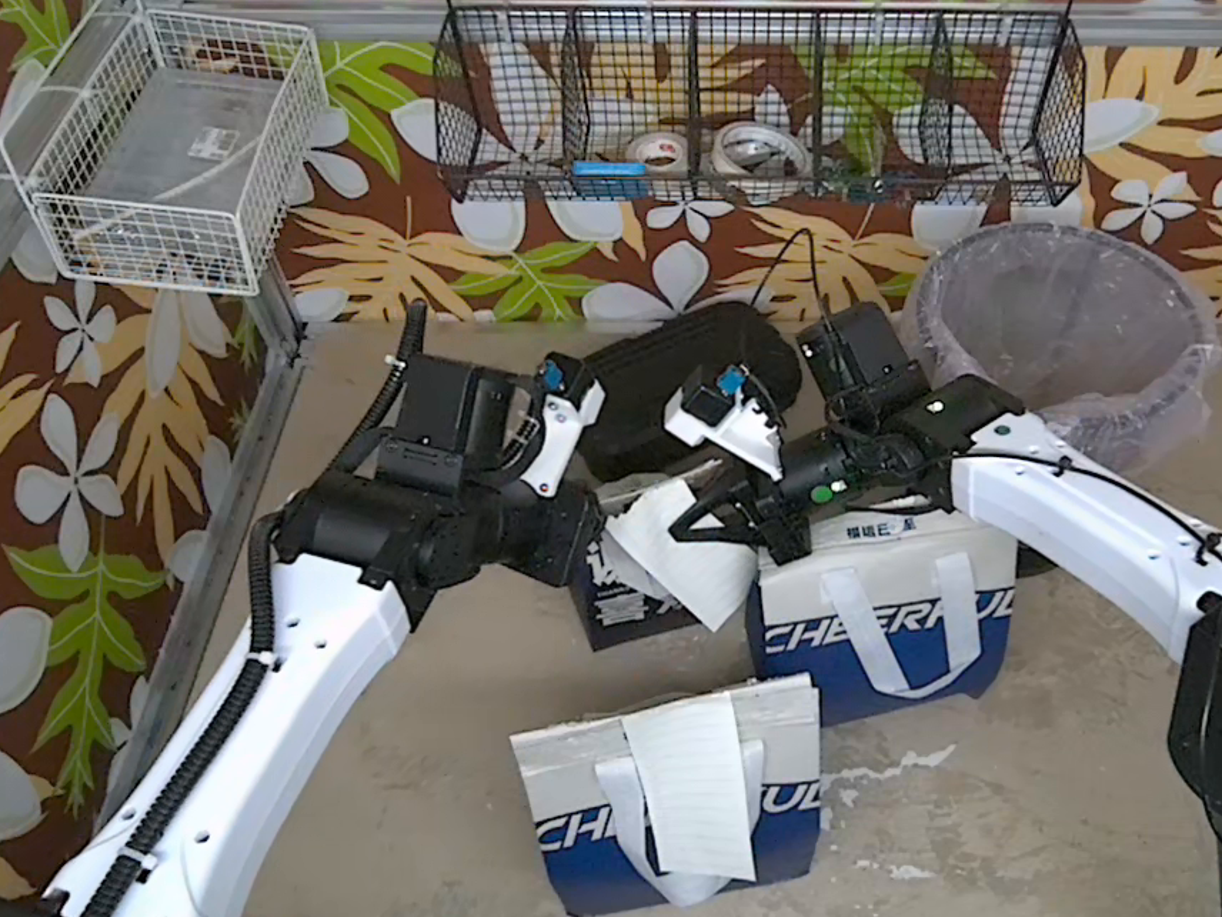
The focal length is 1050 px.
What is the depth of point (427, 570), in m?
0.537
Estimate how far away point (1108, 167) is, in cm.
110.1
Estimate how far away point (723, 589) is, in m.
0.824
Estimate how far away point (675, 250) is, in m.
1.192
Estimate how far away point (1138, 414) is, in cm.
80.1
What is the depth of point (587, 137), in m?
1.011
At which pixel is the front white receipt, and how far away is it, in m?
(688, 759), 0.678 m
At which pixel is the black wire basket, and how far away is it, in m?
(578, 83), 0.981 m
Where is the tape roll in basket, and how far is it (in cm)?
(761, 157), 99.2 cm
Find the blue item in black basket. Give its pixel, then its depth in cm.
(594, 177), 91.0 cm
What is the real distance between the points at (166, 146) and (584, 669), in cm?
57.1
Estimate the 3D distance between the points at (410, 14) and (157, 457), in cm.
48.3
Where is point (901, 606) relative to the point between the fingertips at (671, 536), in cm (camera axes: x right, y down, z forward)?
17.5, 5.1, -1.7
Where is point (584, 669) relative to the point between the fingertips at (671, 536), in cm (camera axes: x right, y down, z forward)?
-8.8, 13.6, 15.0
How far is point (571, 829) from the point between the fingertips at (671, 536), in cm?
22.2
